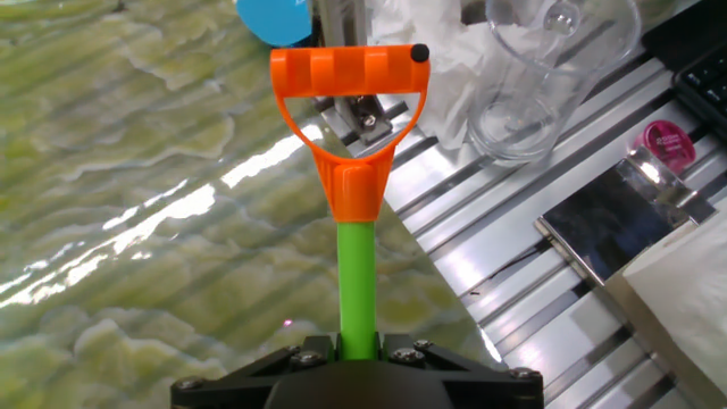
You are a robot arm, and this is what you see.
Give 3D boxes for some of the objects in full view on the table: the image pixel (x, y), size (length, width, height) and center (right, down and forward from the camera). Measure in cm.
- pink round cap: [671, 144]; [4.2, 3.1, 2.0]; [23.7, -4.5, 40.3] cm

